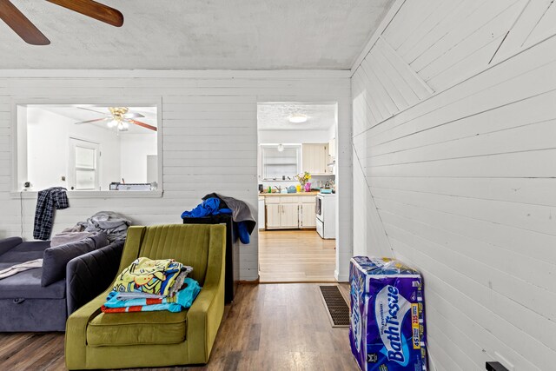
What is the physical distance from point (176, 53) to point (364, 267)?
2.82 metres

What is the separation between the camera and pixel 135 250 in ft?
7.94

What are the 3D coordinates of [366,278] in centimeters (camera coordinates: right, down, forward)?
(53, 56, 166)

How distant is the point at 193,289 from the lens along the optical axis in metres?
2.04

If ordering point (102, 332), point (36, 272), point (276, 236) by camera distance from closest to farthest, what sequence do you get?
point (102, 332), point (36, 272), point (276, 236)

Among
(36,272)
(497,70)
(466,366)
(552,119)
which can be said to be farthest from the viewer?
(36,272)

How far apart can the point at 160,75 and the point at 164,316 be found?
281 centimetres

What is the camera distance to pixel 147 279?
1.92 m

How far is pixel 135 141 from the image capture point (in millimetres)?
6996

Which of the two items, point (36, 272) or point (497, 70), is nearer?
point (497, 70)

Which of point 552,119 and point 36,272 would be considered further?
point 36,272

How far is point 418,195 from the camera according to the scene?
69.7 inches

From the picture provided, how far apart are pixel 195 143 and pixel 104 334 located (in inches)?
87.6

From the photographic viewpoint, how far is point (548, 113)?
94cm

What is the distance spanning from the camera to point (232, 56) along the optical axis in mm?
3064

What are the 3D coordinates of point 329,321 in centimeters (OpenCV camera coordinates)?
(46, 122, 246)

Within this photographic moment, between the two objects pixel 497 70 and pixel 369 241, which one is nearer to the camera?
pixel 497 70

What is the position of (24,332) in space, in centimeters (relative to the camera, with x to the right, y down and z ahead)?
(-211, 123, 230)

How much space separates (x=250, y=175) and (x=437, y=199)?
2258mm

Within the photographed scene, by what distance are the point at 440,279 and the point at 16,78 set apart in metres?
4.82

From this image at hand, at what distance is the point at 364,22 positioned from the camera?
7.90ft

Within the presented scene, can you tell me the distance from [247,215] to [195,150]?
3.47 feet

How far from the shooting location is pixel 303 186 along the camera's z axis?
705cm
